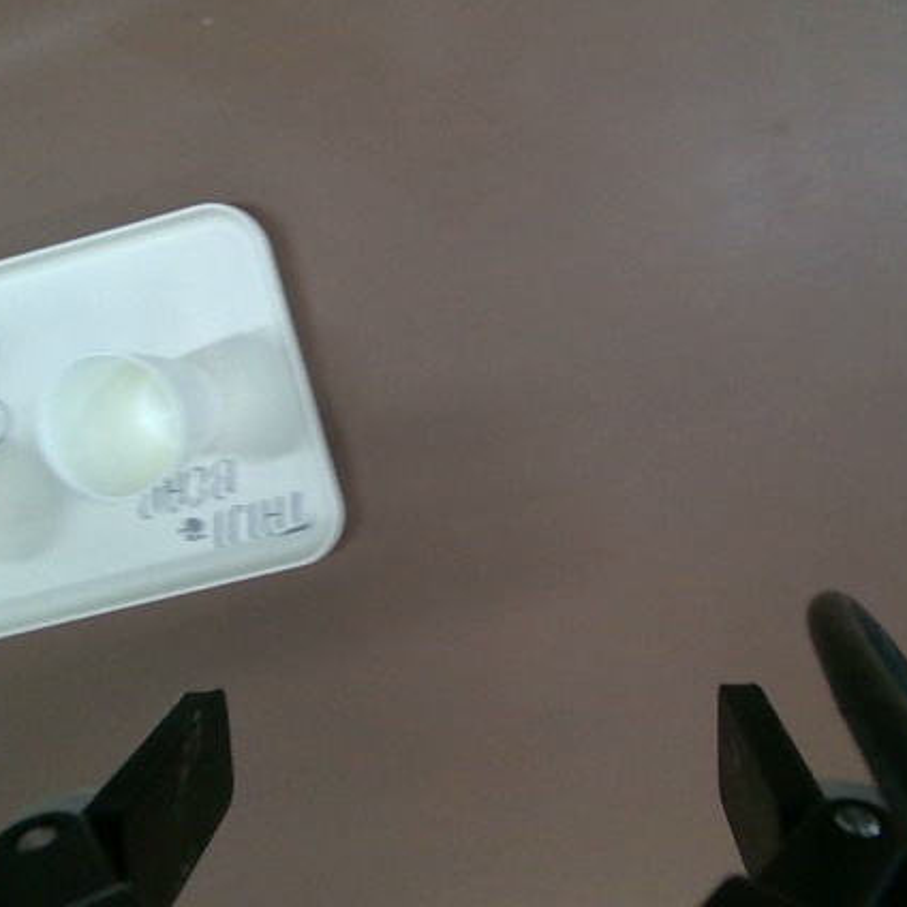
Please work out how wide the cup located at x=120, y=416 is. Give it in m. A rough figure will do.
0.09 m.

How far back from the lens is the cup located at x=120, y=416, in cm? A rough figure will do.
46 cm.

